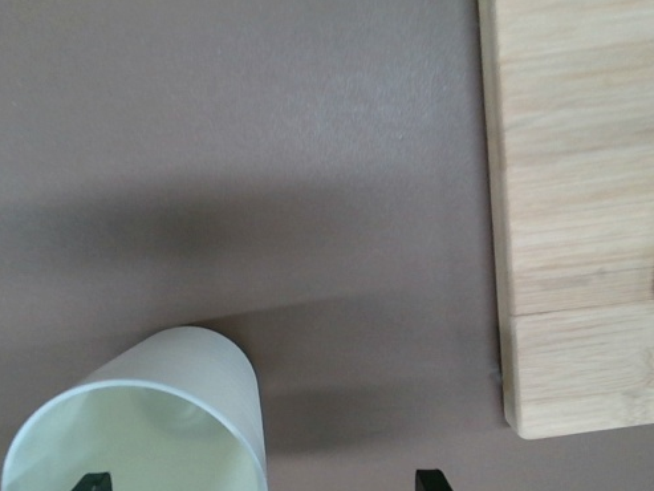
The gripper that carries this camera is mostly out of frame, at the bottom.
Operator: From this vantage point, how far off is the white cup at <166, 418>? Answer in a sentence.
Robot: The white cup at <166, 418> sits 22.5 centimeters from the camera.
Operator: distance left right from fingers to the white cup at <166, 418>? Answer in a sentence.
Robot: The horizontal offset in the image from the tool tip to the white cup at <166, 418> is 4.6 centimeters to the left.
